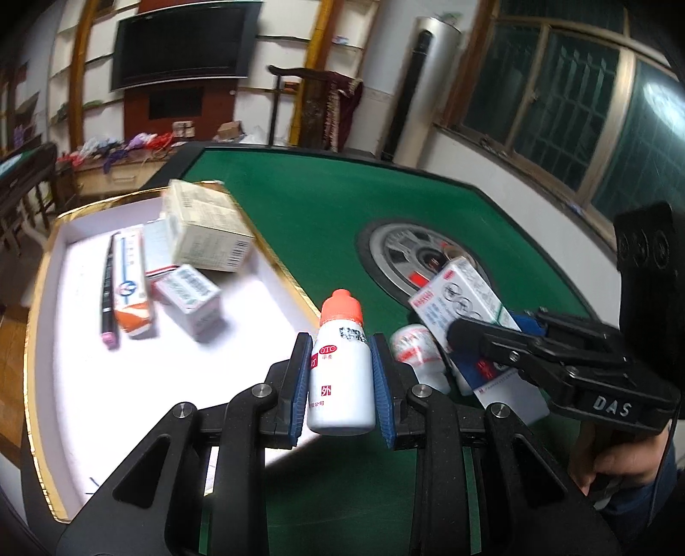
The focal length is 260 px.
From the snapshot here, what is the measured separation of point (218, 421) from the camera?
0.067m

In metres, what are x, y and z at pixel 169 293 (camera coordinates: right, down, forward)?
(-0.128, 0.011, 0.171)

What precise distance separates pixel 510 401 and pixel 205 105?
96.14 inches

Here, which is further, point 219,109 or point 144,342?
point 219,109

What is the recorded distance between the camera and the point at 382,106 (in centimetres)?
188.9

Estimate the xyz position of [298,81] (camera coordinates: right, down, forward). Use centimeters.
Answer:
(-33.1, -161.6, 168.4)

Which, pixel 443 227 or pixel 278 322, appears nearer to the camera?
pixel 278 322

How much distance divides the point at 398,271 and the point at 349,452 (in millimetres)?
227

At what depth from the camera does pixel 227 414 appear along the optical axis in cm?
6.6

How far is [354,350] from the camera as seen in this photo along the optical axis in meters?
0.105

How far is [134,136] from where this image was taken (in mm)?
1556

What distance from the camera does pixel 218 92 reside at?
5.165 feet

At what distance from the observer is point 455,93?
5.179 ft

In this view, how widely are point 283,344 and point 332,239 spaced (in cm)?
17.7

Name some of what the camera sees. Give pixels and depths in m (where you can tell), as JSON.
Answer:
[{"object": "large box", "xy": [205, 231], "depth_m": 0.200}, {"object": "tube box", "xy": [130, 282], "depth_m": 0.178}, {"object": "white tray", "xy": [64, 427]}, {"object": "pen", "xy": [107, 295]}, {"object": "orange cap", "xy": [342, 309], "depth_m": 0.123}]

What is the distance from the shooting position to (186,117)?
5.367 ft

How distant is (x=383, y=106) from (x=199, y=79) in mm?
1577

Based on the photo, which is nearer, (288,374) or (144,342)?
(288,374)
